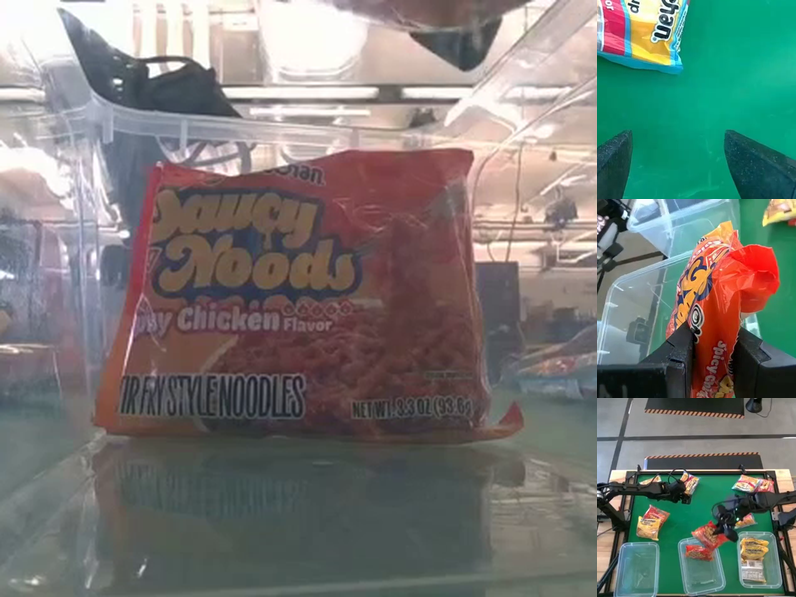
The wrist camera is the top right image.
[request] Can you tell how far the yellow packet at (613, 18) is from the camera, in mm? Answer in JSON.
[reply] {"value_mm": 134}
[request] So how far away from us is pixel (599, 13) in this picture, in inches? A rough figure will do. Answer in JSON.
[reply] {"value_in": 5}
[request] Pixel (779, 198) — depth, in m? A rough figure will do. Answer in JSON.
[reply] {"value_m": 0.07}
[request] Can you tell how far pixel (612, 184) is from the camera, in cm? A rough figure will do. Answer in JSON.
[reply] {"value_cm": 7}
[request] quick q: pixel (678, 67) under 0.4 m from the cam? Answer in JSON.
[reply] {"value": true}
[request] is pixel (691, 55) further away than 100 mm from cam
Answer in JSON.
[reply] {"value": true}
